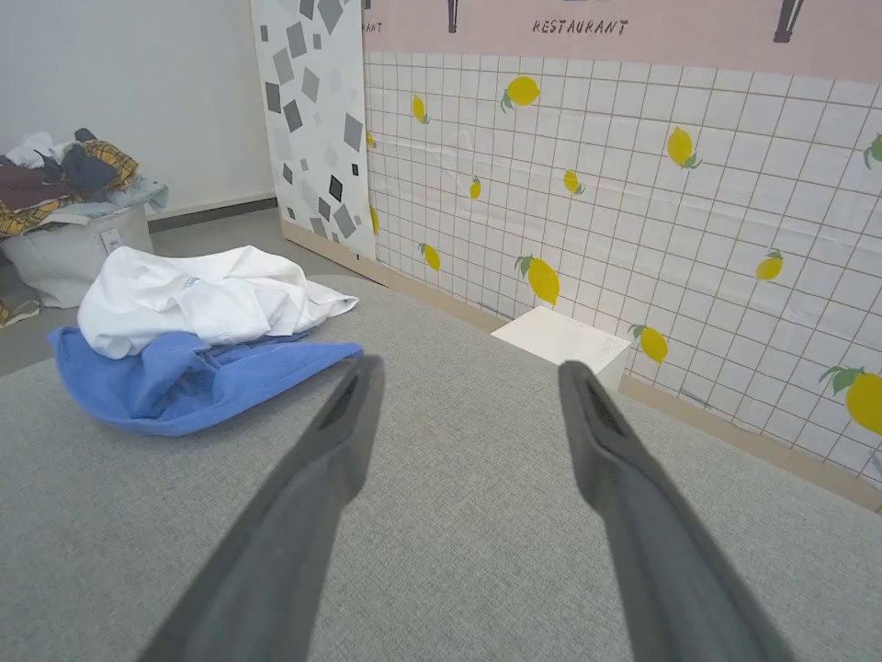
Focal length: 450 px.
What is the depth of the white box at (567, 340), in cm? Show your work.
Real size ≈ 23.5 cm
Edge pixels: (518, 317), (623, 367)
Apparent size = √((623 - 518)² + (367 - 317)²) = 116 px
Depth = focal length · real size / apparent size = 450 · 23.5 / 116 = 91.2 cm
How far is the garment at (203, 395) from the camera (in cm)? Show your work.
Real size ≈ 6.1 cm
Edge pixels: (203, 428), (205, 343)
Apparent size = √((205 - 203)² + (428 - 343)²) = 85 px
Depth = focal length · real size / apparent size = 450 · 6.1 / 85 = 32.3 cm
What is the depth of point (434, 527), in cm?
26.6
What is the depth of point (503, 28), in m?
0.840
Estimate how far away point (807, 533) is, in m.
0.283
